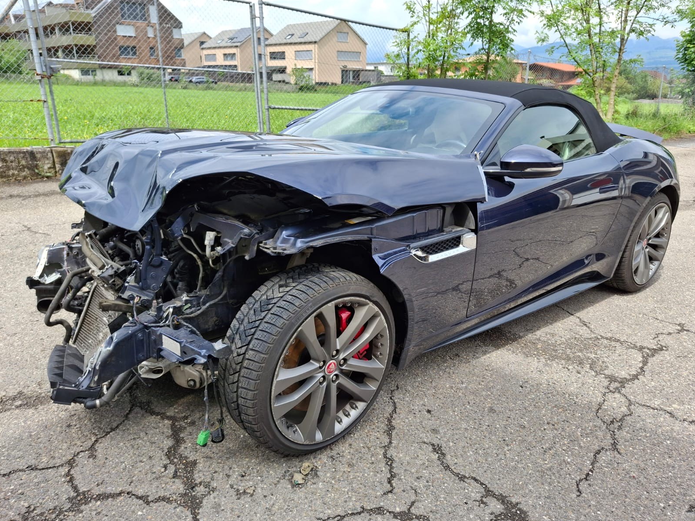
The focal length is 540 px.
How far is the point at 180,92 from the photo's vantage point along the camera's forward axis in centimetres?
868

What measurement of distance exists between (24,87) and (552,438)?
7483mm

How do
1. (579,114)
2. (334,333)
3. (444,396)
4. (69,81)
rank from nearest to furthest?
1. (334,333)
2. (444,396)
3. (579,114)
4. (69,81)

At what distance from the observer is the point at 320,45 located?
329 inches

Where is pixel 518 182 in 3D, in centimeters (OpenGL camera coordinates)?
(88, 40, -279)

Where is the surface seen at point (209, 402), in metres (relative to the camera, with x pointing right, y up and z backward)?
(-0.65, -0.66, -2.54)

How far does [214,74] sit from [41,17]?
101 inches

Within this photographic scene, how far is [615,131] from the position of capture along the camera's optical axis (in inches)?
166

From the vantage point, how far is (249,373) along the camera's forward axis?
1946 mm

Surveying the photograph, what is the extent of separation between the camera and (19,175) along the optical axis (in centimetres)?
679

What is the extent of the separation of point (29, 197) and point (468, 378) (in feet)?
18.1

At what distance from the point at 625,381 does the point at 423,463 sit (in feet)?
4.54

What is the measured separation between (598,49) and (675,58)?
6.38m

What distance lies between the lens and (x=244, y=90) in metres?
8.48

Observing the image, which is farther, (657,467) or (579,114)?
(579,114)

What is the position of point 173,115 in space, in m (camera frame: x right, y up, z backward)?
(-2.95, 2.46, -9.26)

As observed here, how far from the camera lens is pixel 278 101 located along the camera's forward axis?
27.6 ft

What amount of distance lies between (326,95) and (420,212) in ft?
22.9

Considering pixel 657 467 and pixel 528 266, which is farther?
pixel 528 266

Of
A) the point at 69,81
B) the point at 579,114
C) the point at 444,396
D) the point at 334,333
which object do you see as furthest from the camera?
the point at 69,81

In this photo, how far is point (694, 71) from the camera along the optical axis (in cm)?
1671

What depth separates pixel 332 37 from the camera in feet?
29.1

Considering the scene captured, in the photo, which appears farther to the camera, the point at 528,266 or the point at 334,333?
the point at 528,266
